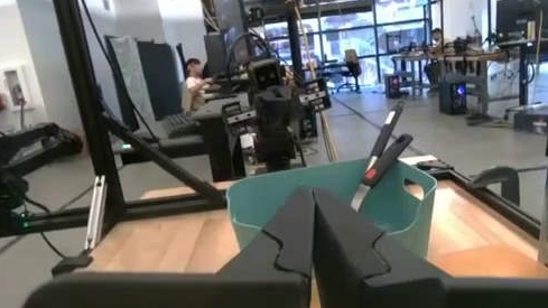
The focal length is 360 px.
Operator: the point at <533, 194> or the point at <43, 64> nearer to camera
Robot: Going with the point at <533, 194>.
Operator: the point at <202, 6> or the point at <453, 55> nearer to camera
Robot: Going with the point at <453, 55>.
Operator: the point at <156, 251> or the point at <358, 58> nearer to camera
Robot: Going with the point at <156, 251>.
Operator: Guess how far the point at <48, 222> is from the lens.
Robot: About 2.6ft from the camera.
